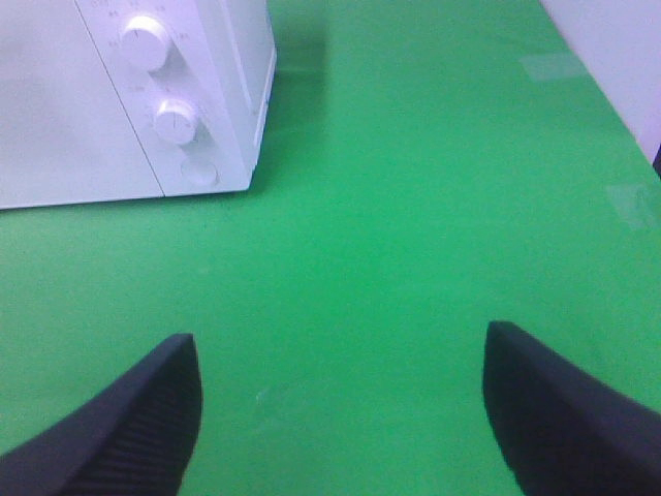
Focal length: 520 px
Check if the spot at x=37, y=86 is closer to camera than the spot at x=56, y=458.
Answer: no
